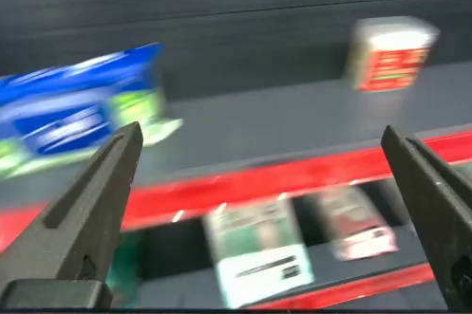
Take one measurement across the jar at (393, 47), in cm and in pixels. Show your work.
Real size ≈ 9.6 cm
Endpoints: (393, 17), (393, 90)
Apparent size = 90 − 17 = 73 px
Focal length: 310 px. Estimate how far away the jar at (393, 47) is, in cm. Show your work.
Distance = focal length × real size ÷ apparent size = 310 × 9.6 ÷ 73 = 40.8 cm
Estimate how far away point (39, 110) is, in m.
0.302
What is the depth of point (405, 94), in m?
0.422
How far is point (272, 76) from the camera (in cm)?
48.2
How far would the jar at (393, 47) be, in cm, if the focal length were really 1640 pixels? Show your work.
Distance = focal length × real size ÷ apparent size = 1640 × 9.6 ÷ 73 = 215.7 cm
